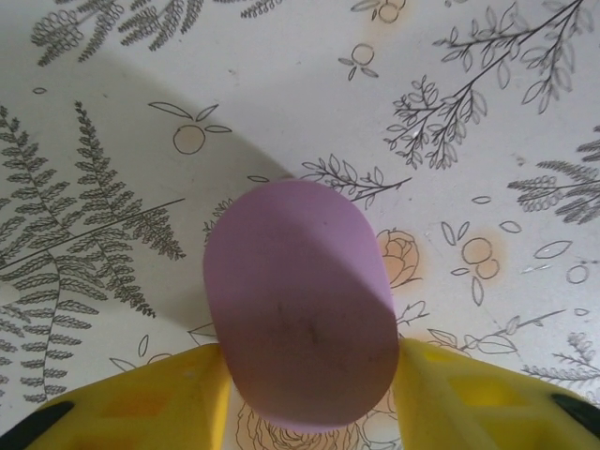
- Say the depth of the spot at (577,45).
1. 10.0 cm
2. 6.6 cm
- 1
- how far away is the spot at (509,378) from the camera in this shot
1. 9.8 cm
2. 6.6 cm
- 2
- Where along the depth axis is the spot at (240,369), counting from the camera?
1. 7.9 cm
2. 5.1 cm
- 1
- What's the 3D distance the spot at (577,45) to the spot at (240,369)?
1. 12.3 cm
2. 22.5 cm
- 1
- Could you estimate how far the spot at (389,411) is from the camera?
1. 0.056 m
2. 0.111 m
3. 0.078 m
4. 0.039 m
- 2
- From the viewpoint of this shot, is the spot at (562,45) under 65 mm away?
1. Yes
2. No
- 2
